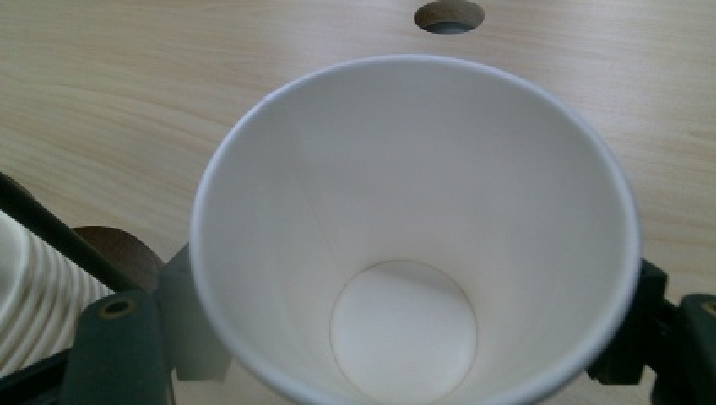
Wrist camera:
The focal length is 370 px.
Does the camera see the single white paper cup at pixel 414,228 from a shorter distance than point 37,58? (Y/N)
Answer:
Y
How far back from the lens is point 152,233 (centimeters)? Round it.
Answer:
18 centimeters
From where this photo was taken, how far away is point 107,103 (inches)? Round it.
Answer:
10 inches
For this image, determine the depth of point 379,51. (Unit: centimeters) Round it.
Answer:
25 centimeters
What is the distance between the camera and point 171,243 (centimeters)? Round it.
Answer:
17 centimeters
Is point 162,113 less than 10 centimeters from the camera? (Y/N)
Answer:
N
